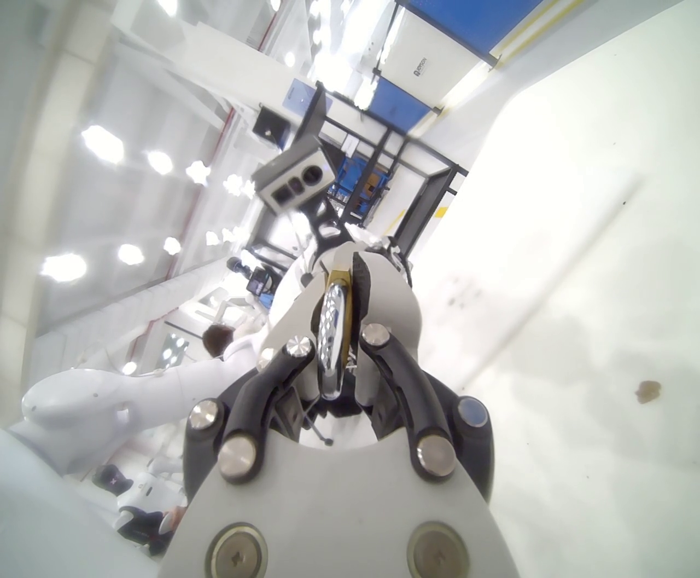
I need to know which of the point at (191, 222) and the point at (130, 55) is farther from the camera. the point at (191, 222)
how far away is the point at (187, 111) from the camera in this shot about 384 centimeters
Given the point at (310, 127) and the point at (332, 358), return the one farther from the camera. the point at (310, 127)
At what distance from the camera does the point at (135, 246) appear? about 405 centimeters
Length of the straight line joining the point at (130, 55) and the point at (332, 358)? about 449 centimeters
